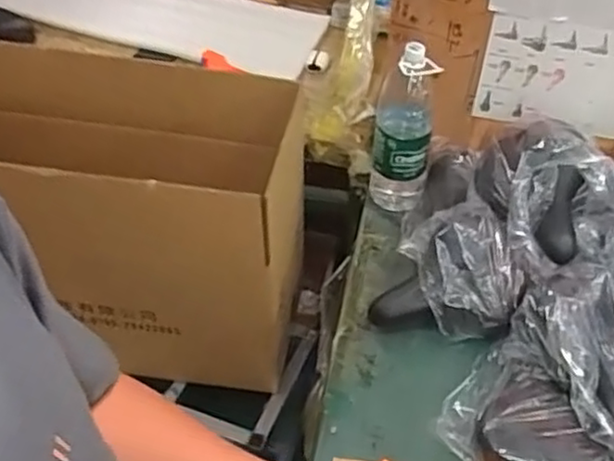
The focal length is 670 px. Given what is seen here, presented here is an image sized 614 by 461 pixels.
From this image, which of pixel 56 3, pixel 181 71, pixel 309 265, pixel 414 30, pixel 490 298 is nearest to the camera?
pixel 490 298

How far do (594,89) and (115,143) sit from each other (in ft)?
2.931

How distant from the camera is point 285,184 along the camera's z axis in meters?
1.380

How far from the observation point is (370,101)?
4.432 feet

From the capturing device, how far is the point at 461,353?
1.053 metres

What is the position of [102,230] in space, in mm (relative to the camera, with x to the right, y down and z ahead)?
(-323, 1, 1128)

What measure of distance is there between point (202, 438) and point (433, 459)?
54.3cm

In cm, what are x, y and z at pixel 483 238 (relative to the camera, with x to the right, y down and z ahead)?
(27.9, 1.3, 102.5)

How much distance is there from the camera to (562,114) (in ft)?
3.769

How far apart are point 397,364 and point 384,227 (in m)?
0.303

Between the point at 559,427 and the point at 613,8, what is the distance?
2.111 feet

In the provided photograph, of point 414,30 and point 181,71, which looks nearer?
point 414,30

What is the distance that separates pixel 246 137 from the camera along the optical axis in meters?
1.284

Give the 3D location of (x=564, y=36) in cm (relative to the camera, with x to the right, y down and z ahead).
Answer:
(42.1, -31.6, 105.8)

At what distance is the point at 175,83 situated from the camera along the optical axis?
1.296m

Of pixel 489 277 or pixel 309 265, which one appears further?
pixel 309 265

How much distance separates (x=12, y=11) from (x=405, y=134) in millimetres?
929

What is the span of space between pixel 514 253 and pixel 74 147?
33.97 inches

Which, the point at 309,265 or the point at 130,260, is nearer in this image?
the point at 130,260

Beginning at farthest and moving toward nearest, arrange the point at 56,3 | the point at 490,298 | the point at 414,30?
1. the point at 56,3
2. the point at 414,30
3. the point at 490,298

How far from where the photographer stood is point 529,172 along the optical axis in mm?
967

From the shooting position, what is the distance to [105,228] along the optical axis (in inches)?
44.12

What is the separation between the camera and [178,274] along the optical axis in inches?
46.05
